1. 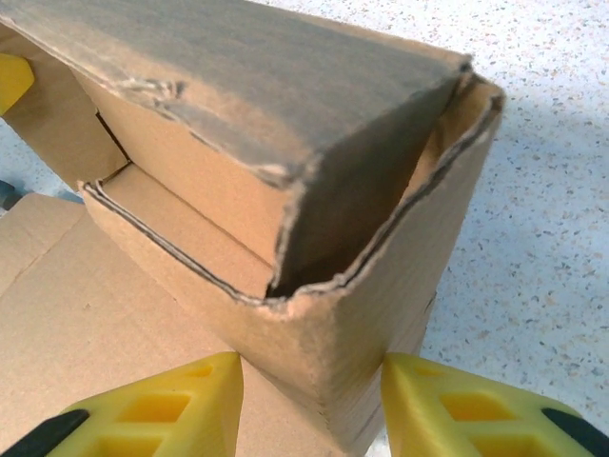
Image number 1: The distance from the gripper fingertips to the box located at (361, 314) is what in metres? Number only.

0.033

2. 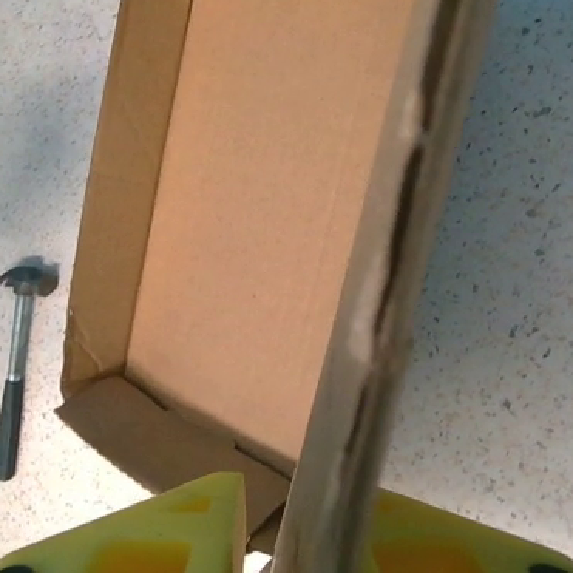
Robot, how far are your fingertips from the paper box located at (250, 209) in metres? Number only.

0.248

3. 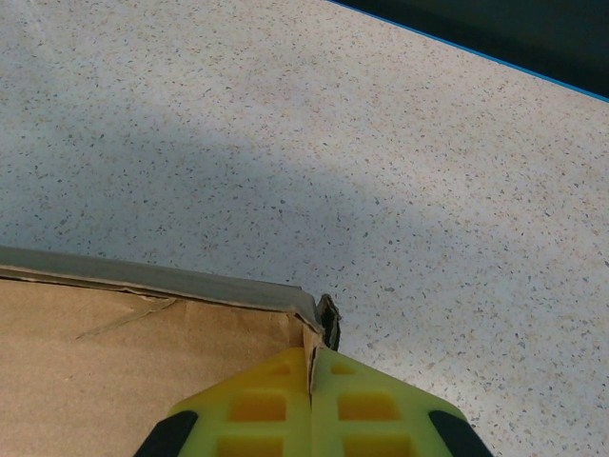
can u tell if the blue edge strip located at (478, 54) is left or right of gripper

right

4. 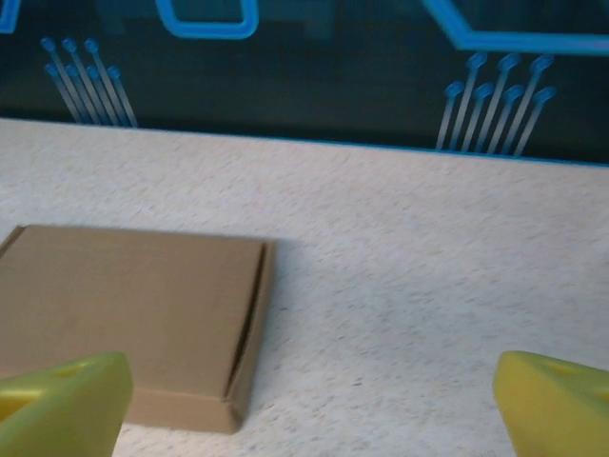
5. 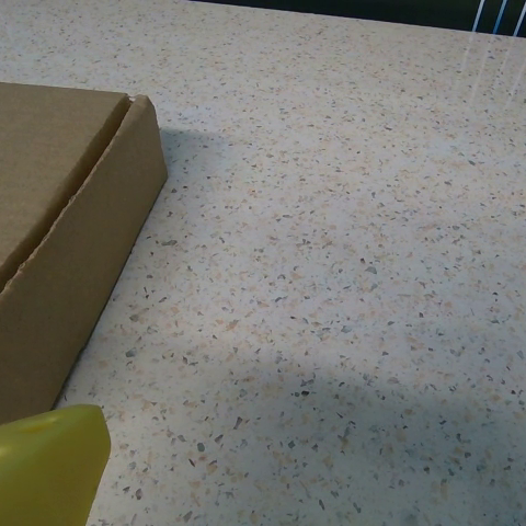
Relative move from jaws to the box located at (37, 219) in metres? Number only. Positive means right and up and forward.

(-0.100, 0.020, 0.075)

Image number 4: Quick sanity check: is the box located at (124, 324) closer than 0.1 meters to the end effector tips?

no

